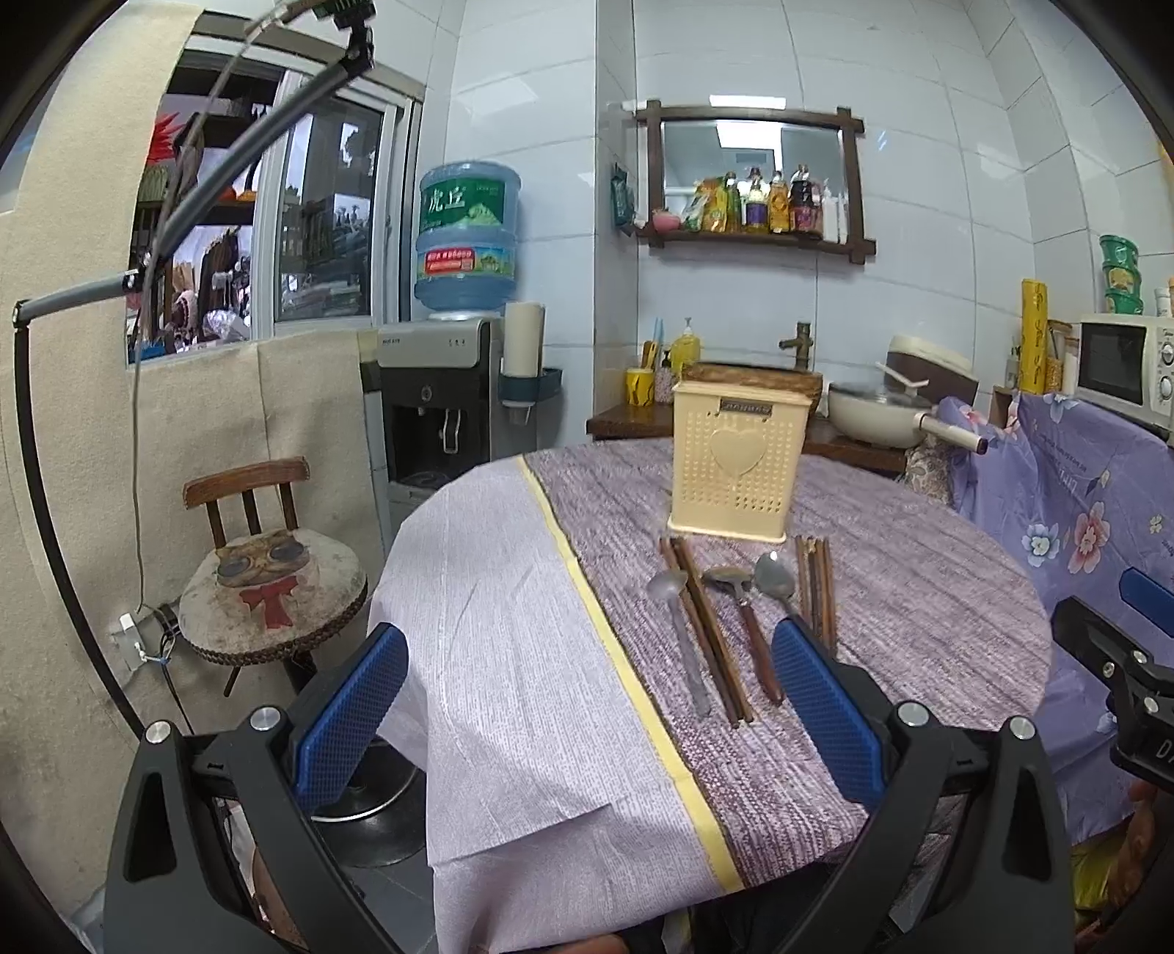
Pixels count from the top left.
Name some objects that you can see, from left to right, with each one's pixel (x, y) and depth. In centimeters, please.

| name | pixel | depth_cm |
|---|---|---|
| wooden chair | [260, 597] | 48.0 |
| blue water bottle | [466, 243] | 88.7 |
| yellow cup | [639, 382] | 130.2 |
| metal spoon | [666, 586] | 36.2 |
| yellow soap bottle | [685, 349] | 132.3 |
| wood framed mirror | [687, 145] | 114.8 |
| wooden chopstick | [708, 618] | 32.3 |
| metal spoon | [735, 580] | 35.5 |
| beige plastic basket | [737, 450] | 43.0 |
| metal spoon | [771, 576] | 36.2 |
| white frying pan | [863, 413] | 86.2 |

